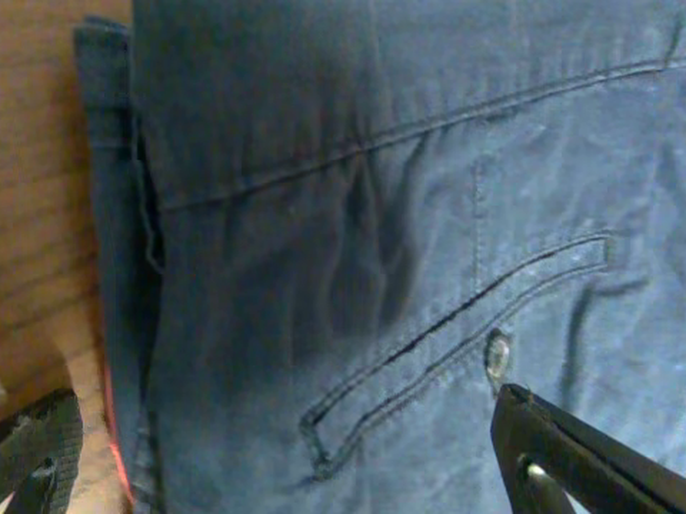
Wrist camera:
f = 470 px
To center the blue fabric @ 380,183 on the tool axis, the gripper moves 3 cm right and 4 cm up.
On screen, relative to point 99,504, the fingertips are higher.
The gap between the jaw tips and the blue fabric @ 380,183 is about 7 cm.
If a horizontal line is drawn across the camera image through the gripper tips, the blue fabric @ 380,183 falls above it.
